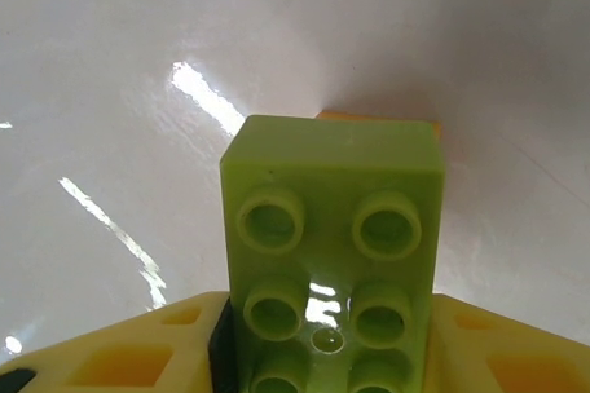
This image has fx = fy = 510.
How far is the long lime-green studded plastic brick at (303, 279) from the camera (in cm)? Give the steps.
Actual size ≈ 3.1 cm
Edges: (230, 279), (432, 279)
Size in pixels = 432 − 230 = 202 px
Depth = focal length × actual size / size in pixels = 510 × 3.1 / 202 = 7.8 cm
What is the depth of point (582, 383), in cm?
6.2
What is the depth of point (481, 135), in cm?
12.6
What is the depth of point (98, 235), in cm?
17.4
